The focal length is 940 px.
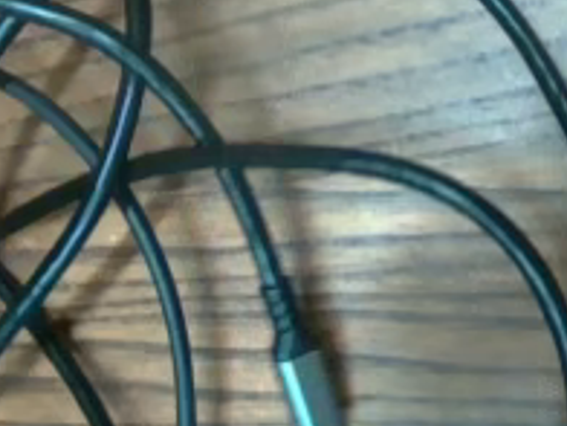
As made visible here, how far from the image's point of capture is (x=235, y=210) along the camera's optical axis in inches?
7.87

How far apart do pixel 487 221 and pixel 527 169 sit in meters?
0.013

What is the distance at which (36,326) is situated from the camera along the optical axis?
22.3cm

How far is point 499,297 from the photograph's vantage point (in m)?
0.188

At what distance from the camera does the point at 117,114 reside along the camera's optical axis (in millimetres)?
201

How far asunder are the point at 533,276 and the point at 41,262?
0.344ft

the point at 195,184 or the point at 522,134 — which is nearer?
the point at 522,134

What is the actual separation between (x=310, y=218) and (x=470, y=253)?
0.035 metres

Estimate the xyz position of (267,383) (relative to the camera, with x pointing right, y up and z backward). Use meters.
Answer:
(-0.003, -0.038, -0.207)

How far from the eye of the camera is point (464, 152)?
188 millimetres

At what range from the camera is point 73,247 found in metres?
0.206

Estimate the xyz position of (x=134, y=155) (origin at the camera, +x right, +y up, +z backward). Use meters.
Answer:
(-0.033, 0.013, -0.213)

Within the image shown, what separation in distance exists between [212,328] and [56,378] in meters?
0.043

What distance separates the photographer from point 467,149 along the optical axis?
0.188 m

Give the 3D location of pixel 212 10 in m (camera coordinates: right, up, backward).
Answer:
(-0.015, 0.043, -0.203)

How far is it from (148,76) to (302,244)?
4.7 cm

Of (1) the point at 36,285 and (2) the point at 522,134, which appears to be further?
(1) the point at 36,285

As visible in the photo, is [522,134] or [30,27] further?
[30,27]

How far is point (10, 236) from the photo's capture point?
226mm

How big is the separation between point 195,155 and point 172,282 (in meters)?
0.028

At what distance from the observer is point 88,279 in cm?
22.0
